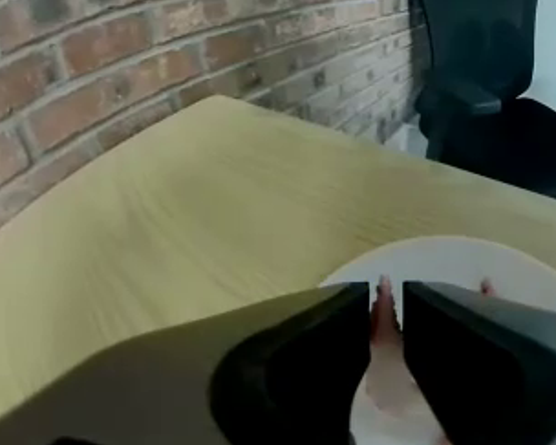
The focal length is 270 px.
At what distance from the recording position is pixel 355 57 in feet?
1.848

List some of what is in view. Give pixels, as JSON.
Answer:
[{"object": "shrimp", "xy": [383, 370]}]

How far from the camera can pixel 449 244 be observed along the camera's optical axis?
13.0 cm

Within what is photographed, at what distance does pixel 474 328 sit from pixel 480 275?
0.229 feet

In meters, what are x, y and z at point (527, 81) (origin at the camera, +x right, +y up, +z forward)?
(0.858, 0.467, 0.604)

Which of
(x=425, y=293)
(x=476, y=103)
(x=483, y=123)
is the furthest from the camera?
(x=483, y=123)

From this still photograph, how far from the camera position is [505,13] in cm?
47.6

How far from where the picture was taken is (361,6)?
19.14 inches

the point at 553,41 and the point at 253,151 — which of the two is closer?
the point at 253,151

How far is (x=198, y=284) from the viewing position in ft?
0.596

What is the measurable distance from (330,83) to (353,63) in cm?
9.5

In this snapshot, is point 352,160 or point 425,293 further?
point 352,160

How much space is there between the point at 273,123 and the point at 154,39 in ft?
0.675

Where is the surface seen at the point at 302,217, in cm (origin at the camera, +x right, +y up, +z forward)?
(1.6, 0.3, 19.2)

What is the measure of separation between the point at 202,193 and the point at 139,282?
85 millimetres

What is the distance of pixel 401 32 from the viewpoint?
0.626m

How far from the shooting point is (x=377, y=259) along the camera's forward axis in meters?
0.140

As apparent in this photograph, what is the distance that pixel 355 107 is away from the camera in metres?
0.654
